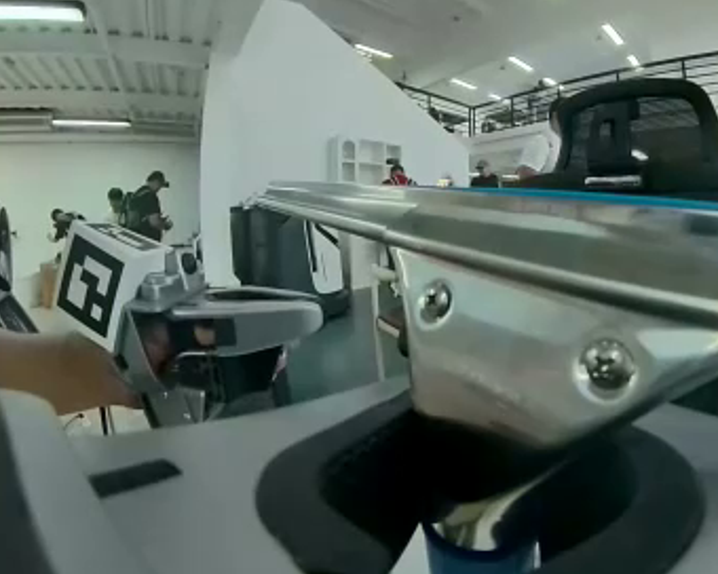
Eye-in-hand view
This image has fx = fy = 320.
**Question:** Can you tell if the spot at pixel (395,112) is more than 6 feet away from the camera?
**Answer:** yes

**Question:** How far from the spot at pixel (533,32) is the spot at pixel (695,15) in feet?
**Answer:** The distance from the spot at pixel (695,15) to the spot at pixel (533,32) is 9.5 feet.

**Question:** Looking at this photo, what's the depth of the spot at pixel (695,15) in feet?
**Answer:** In this image, the depth of the spot at pixel (695,15) is roughly 5.7 feet.

